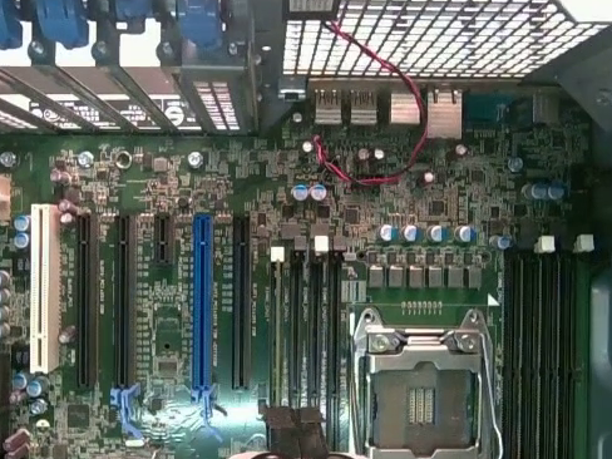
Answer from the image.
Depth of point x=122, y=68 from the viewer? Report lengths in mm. 157 mm
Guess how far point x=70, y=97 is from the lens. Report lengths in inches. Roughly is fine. 8 in
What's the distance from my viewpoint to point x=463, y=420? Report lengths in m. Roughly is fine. 0.27 m
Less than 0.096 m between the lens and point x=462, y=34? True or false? false
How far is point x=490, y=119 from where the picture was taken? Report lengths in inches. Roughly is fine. 11 in
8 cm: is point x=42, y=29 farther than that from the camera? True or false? true
